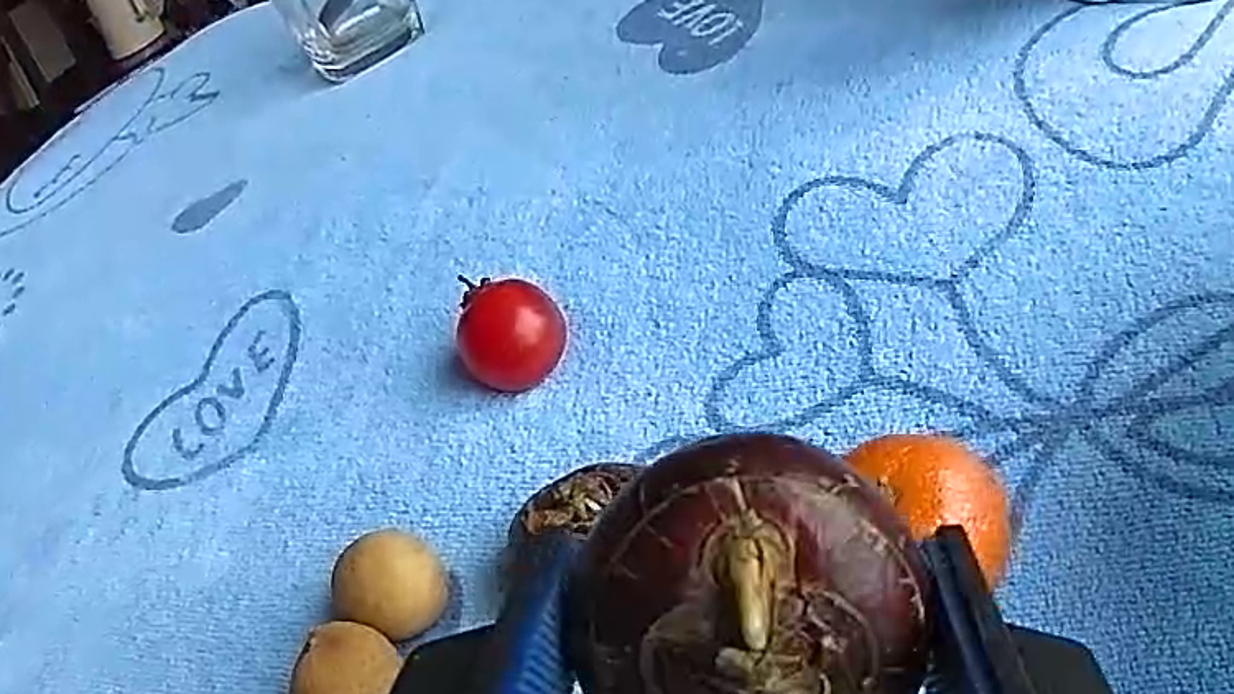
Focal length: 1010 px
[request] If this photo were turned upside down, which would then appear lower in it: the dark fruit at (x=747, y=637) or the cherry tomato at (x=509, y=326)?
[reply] The cherry tomato.
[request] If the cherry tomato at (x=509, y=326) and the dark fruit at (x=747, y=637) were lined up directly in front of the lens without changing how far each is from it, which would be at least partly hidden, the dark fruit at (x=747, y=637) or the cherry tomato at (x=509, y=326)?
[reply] The cherry tomato.
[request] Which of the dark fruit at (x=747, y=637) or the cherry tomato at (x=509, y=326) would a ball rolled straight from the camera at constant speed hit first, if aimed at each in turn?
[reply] The dark fruit.
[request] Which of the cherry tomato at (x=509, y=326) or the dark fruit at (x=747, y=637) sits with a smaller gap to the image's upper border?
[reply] The cherry tomato.
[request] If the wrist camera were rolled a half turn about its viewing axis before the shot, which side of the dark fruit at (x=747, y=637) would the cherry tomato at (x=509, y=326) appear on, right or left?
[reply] Right.
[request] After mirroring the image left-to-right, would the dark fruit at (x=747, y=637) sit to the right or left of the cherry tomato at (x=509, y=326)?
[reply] Left.
